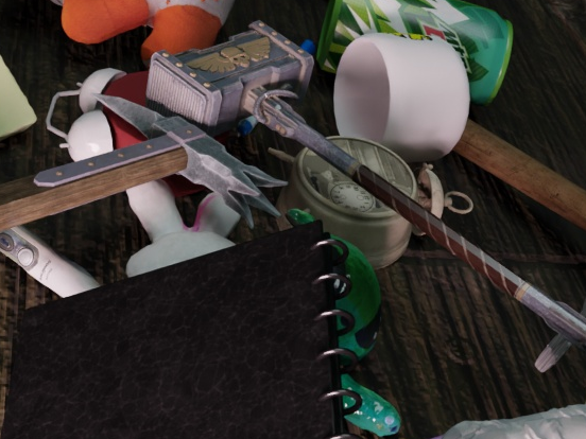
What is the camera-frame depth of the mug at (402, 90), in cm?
71.8
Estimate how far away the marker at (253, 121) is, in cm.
74.8
